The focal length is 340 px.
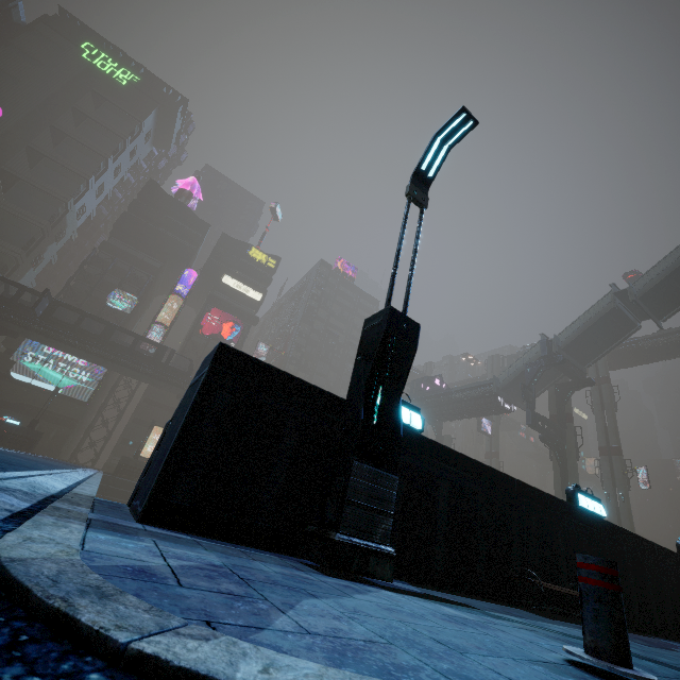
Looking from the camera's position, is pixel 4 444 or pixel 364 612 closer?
pixel 364 612

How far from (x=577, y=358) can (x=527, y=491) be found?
33807 mm

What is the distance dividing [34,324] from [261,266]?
37223 mm

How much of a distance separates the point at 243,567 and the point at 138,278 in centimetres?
5903

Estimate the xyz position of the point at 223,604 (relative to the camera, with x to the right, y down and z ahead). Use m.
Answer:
(-0.47, 1.07, 1.38)

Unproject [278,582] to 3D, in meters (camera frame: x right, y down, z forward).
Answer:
(-0.38, 1.51, 2.12)

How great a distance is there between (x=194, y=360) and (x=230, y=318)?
9.32 meters

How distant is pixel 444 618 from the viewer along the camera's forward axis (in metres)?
2.43

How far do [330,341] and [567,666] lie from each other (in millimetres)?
67261

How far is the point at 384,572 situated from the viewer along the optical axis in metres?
3.30

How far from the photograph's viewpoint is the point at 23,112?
182 ft

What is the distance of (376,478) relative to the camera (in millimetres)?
3625

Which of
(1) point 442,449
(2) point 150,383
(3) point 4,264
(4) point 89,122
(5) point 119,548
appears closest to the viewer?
(5) point 119,548

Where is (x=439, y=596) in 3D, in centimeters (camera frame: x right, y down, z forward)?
(110, 285, 377)

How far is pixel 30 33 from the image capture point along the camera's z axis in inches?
2357

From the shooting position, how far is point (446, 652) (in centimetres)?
155

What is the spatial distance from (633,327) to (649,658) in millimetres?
38353

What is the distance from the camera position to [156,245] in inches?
2221

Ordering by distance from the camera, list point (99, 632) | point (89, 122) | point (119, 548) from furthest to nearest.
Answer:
point (89, 122) > point (119, 548) > point (99, 632)

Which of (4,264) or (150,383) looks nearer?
(150,383)

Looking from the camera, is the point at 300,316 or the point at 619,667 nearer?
the point at 619,667

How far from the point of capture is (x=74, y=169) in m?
57.2

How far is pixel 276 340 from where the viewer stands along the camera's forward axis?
72.2 m
